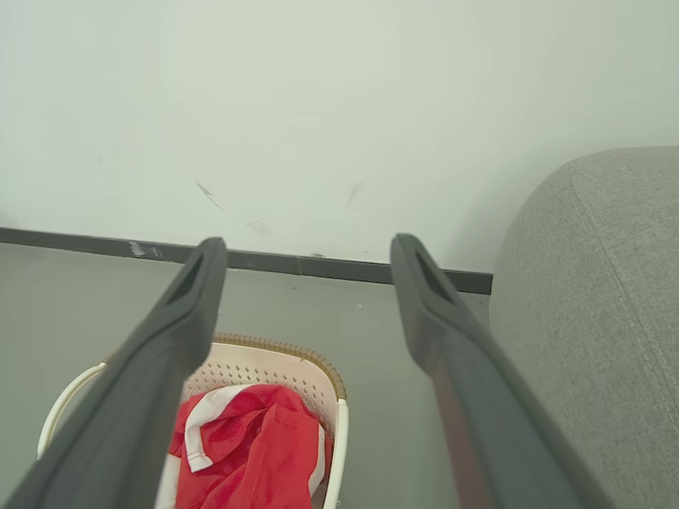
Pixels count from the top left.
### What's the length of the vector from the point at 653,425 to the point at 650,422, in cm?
0.2 cm

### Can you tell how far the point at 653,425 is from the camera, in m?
About 0.238 m.

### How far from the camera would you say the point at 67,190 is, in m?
It's about 0.717 m away.

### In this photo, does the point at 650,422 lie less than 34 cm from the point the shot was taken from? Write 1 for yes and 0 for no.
1

